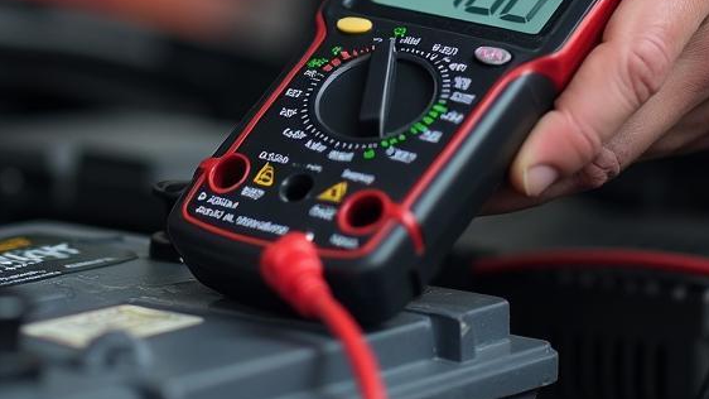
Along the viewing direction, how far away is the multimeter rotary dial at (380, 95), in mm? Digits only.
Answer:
774
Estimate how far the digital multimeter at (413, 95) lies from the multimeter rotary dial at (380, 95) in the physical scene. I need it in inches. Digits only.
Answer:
0.4
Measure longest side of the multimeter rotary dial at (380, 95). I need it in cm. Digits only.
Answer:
4.5
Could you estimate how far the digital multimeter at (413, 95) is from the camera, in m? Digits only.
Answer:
0.778
